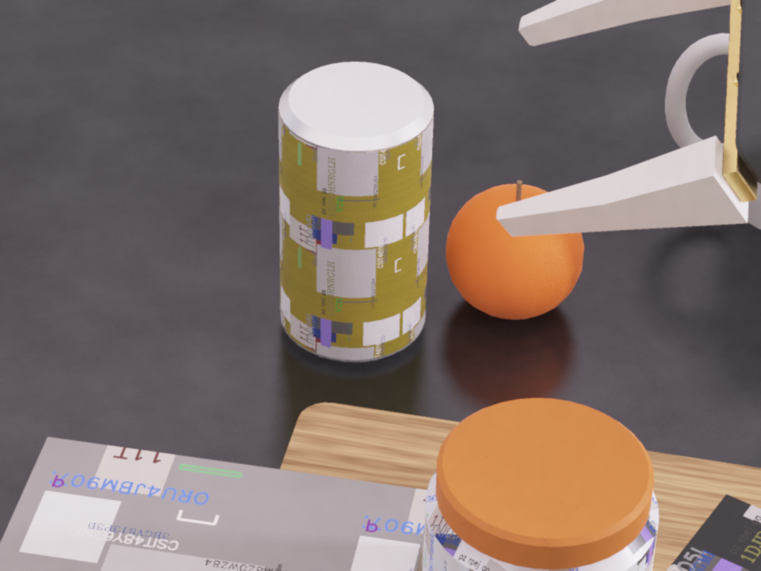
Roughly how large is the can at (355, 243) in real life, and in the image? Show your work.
Actual size ≈ 13.3 cm
Edges: (355, 62), (355, 362)
Apparent size = 362 − 62 = 300 px
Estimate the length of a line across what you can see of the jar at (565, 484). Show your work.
Actual size ≈ 8.2 cm
Edges: (429, 484), (653, 484)
Apparent size = 653 − 429 = 224 px
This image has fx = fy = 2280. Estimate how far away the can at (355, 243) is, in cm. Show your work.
Distance from the camera = focal length × actual size ÷ apparent size = 2280 × 13.3 ÷ 300 = 101.1 cm
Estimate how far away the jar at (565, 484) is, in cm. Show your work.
Distance from the camera = focal length × actual size ÷ apparent size = 2280 × 8.2 ÷ 224 = 83.5 cm
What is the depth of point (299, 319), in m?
1.014
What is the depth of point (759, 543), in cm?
53.5
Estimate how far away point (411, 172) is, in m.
0.964
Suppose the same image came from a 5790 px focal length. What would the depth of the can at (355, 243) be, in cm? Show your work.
Distance from the camera = focal length × actual size ÷ apparent size = 5790 × 13.3 ÷ 300 = 256.7 cm
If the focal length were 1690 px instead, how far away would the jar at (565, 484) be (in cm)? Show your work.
Distance from the camera = focal length × actual size ÷ apparent size = 1690 × 8.2 ÷ 224 = 61.9 cm
